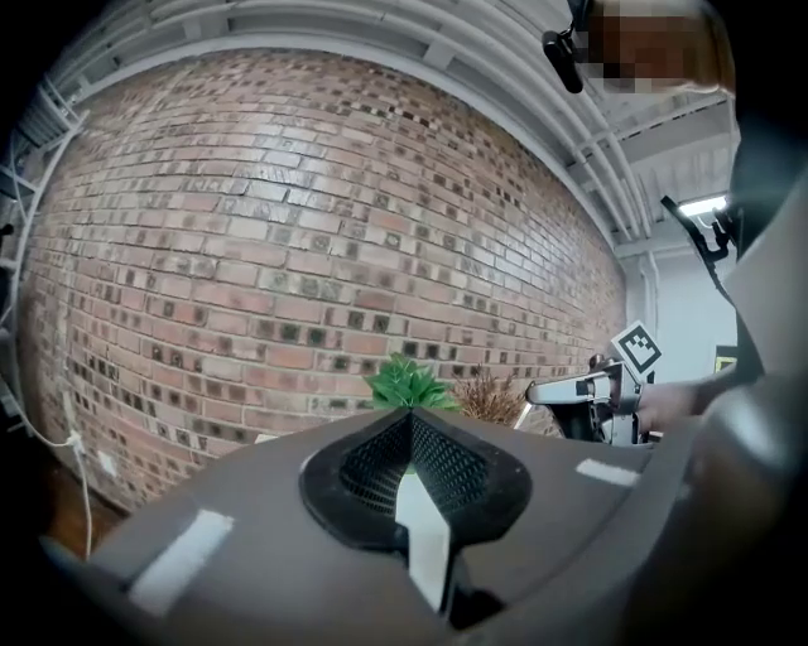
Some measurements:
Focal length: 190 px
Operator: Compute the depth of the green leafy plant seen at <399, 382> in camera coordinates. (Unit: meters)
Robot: 0.343
